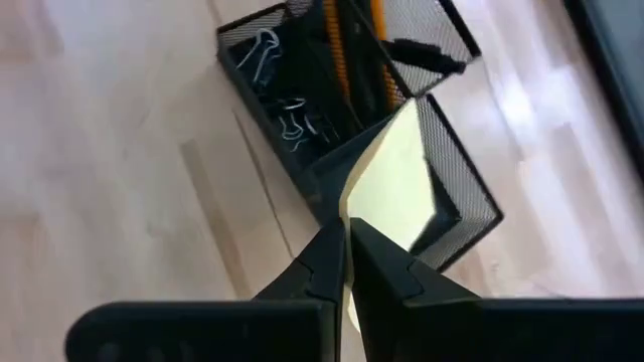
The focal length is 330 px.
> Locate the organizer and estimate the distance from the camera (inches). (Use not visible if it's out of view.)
column 458, row 196, 10.9 inches
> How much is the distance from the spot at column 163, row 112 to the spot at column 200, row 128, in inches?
1.0 inches
